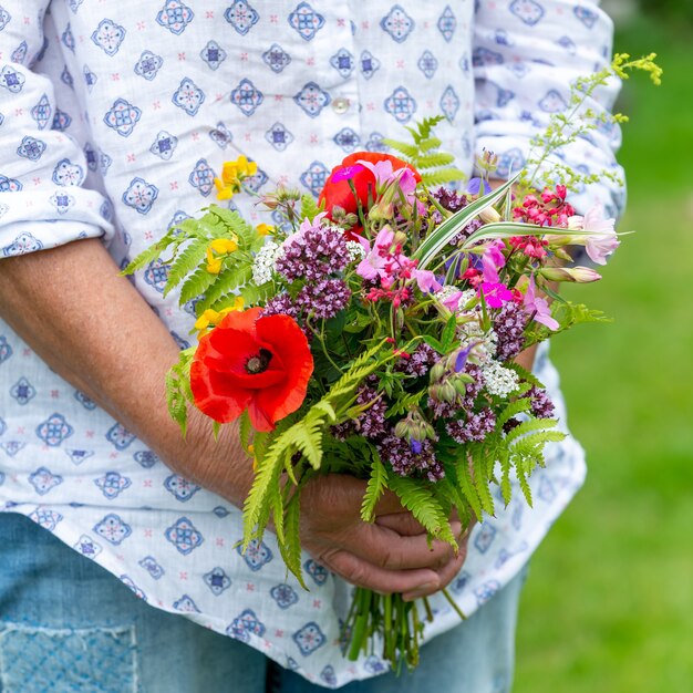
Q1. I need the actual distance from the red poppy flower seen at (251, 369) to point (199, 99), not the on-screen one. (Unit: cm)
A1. About 25.8 centimeters.

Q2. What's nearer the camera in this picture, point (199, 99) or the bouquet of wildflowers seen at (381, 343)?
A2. The bouquet of wildflowers seen at (381, 343).

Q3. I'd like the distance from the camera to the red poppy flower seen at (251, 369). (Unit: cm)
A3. It's roughly 99.1 centimeters from the lens.

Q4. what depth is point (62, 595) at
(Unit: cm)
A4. The camera is 119.5 centimeters from point (62, 595).

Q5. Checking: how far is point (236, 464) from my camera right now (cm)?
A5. Depth: 113.3 centimeters.

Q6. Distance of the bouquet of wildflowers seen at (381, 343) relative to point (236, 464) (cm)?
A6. Approximately 18.8 centimeters.

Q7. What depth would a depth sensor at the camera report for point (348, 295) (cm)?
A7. The camera is 99.4 centimeters from point (348, 295).

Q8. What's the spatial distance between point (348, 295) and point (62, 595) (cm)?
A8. That's roughly 34.9 centimeters.

